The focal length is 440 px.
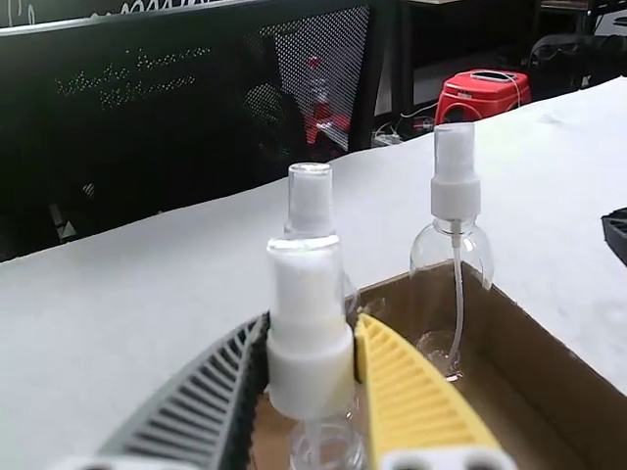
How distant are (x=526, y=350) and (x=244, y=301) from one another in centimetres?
20.3

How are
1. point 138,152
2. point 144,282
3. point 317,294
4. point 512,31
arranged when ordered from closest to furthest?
point 317,294
point 144,282
point 138,152
point 512,31

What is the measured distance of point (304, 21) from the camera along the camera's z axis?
1.569 ft

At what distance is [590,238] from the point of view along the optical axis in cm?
35.4

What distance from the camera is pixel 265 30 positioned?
47.0 centimetres

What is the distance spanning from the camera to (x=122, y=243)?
447mm

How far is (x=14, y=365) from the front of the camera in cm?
32.7

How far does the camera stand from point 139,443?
0.261ft

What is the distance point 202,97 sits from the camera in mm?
506

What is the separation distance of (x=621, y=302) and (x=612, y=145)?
0.798 ft

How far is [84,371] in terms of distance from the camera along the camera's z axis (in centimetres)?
31.2

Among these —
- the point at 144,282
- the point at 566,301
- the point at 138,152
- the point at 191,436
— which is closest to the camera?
the point at 191,436

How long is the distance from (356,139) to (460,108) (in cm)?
113.7

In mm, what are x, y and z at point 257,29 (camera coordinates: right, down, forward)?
(-59, -217, 465)

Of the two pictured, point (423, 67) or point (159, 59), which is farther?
point (423, 67)

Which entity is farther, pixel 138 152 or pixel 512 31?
pixel 512 31

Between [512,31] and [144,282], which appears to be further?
[512,31]

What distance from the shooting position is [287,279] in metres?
0.11

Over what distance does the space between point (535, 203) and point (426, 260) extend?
0.24 metres

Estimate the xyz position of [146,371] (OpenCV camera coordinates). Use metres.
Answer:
(-0.114, 0.092, 0.304)

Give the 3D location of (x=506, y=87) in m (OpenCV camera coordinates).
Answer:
(0.662, -0.513, 1.519)

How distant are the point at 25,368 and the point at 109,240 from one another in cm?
16.3

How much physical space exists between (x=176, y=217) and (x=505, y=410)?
35.8 centimetres
